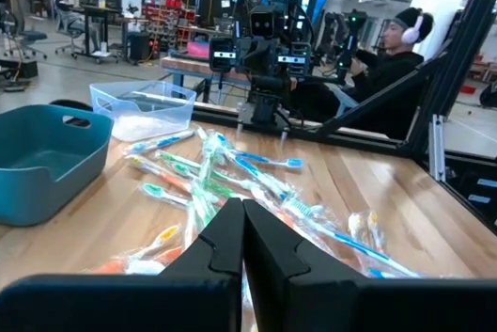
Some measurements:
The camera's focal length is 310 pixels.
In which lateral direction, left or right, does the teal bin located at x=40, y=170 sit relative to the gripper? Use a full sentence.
Aligning the TCP with the teal bin requires a shift to the left.
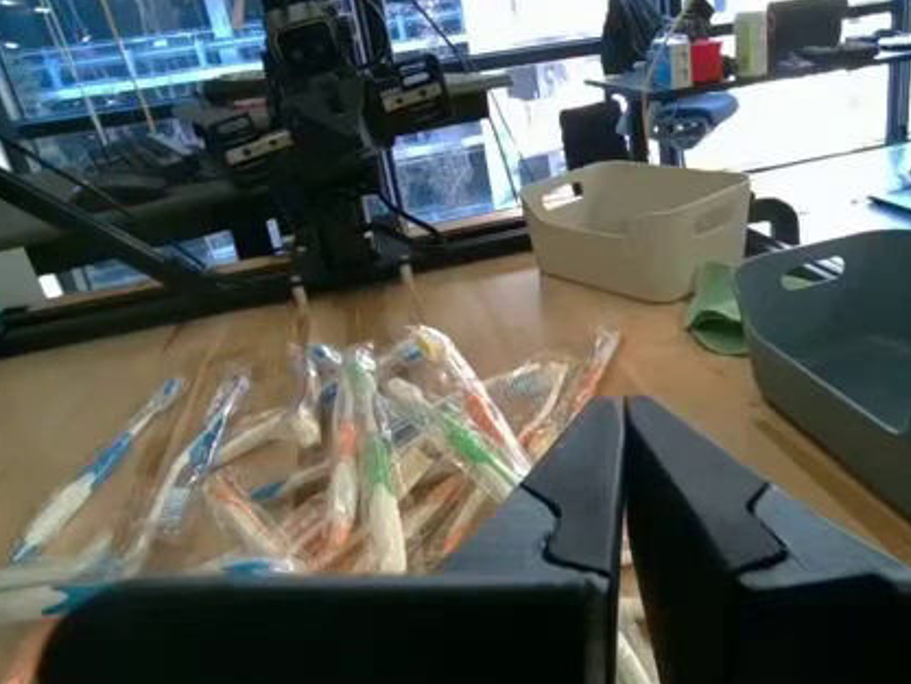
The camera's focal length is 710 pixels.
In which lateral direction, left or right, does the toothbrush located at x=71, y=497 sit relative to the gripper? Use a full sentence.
Aligning the TCP with the toothbrush located at x=71, y=497 requires a shift to the left.
